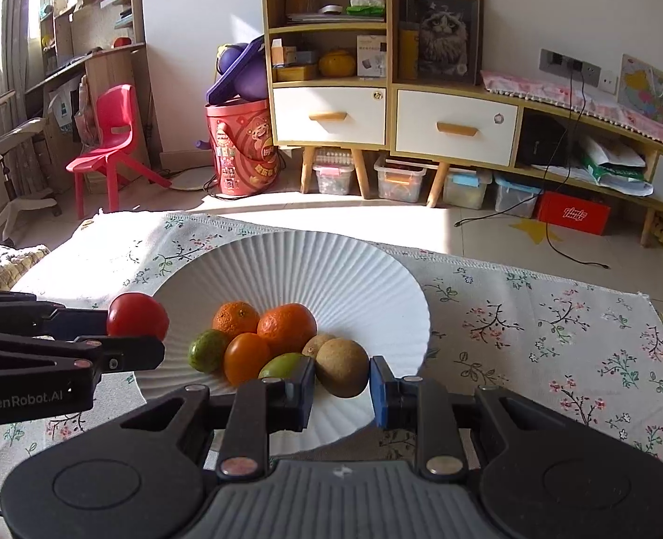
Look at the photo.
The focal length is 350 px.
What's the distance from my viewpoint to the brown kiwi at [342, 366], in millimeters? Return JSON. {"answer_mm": 129}
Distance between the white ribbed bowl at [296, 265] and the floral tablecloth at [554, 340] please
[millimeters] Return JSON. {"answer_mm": 238}
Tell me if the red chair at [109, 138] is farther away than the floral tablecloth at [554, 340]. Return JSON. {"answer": true}
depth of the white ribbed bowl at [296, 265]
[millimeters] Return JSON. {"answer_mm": 302}
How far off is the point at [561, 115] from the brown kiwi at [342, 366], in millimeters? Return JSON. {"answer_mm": 1083}
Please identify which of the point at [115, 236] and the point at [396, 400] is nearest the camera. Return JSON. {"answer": "point at [396, 400]"}
